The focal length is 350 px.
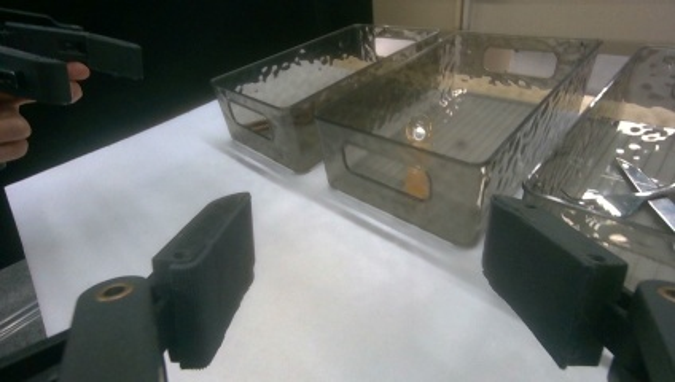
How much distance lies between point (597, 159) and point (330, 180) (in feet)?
0.80

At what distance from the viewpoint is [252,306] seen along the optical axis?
0.24m

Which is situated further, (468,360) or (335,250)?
(335,250)

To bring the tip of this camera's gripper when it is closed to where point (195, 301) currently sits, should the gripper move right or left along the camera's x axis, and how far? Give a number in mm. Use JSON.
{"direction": "left", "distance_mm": 35}

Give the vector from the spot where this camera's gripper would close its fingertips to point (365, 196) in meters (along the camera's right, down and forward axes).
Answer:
(0.016, -0.002, 0.192)

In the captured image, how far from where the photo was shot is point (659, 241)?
14.9cm

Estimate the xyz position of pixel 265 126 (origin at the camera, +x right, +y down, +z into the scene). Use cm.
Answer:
(-7.5, -6.7, 36.1)

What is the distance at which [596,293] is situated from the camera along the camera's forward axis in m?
0.07

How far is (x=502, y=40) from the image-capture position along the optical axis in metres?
0.40

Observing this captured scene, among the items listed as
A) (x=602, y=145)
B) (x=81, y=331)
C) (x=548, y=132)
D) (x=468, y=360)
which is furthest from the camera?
(x=602, y=145)

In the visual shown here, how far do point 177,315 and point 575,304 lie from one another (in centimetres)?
7.6

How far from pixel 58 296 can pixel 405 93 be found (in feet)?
1.23

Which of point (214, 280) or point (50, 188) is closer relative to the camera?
point (214, 280)

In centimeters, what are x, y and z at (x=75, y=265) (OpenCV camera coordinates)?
(-23.1, 6.6, 30.4)

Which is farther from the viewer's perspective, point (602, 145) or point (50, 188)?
point (50, 188)

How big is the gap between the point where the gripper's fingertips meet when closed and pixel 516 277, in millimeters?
47

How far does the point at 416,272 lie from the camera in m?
0.25

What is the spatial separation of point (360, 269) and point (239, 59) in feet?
2.97

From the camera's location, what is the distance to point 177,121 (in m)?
0.52

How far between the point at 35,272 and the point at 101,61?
0.643ft

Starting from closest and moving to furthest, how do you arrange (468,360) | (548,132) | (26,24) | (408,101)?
(468,360) → (26,24) → (548,132) → (408,101)

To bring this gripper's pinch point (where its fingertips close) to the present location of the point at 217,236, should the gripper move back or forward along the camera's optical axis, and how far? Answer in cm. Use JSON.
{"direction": "back", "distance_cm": 4.2}

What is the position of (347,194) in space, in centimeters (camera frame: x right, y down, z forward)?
(1.0, 0.4, 32.6)

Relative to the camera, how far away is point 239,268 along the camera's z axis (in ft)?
0.27

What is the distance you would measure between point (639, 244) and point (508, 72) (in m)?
0.32

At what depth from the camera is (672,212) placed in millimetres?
248

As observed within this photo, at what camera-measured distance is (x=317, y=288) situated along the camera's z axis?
9.73 inches
